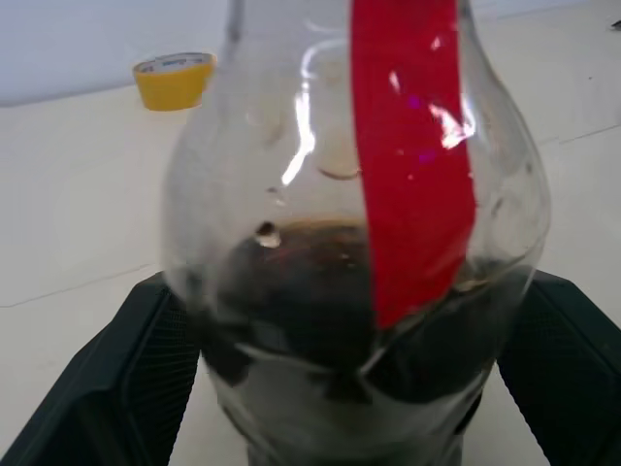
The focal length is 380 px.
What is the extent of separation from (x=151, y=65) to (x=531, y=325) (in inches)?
17.97

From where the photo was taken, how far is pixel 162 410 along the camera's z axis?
66 mm

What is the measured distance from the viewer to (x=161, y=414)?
0.066 m

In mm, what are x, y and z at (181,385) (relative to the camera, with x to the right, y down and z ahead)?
(-25, 30, 74)

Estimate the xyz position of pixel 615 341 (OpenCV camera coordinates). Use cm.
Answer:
(5.0, 1.7, 6.2)

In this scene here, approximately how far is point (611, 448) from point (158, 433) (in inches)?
2.87

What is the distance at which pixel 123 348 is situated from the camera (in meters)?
0.061

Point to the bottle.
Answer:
(354, 252)

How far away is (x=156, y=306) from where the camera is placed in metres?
0.070

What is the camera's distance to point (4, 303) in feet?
0.642

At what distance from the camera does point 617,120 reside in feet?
0.969

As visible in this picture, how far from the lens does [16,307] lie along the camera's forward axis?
19.3cm

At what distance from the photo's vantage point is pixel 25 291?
0.201 m
